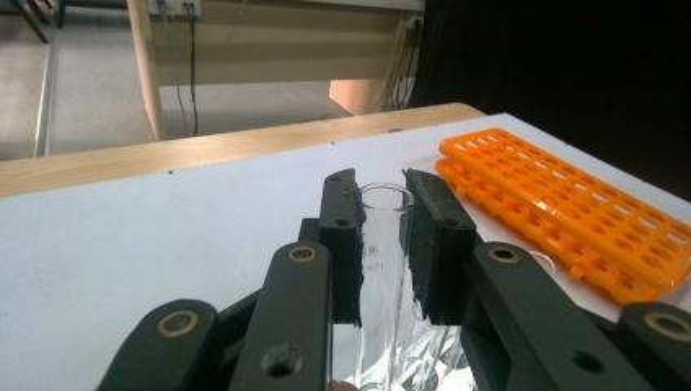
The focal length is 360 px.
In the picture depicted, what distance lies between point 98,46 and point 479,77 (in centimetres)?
282.7

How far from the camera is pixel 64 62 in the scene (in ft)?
7.625

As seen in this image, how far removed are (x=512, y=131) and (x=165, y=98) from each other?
1.359 m

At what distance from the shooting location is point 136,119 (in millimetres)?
1834

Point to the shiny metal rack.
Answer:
[424,357]

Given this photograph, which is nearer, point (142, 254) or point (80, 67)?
point (142, 254)

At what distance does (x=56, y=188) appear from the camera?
344 millimetres

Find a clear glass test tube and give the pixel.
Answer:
(382, 243)

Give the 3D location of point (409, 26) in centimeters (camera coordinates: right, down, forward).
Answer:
(31.8, -83.4, 174.0)

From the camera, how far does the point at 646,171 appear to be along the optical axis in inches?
38.40

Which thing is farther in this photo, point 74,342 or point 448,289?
point 74,342

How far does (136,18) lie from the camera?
1328mm

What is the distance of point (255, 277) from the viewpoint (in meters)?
0.272

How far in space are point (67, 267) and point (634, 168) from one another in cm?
127.1

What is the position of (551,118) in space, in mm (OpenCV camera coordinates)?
(696, -262, 1186)

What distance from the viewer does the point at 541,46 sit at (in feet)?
3.852

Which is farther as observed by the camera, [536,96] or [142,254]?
[536,96]

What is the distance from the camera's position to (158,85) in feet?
4.585

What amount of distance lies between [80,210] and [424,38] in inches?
57.83
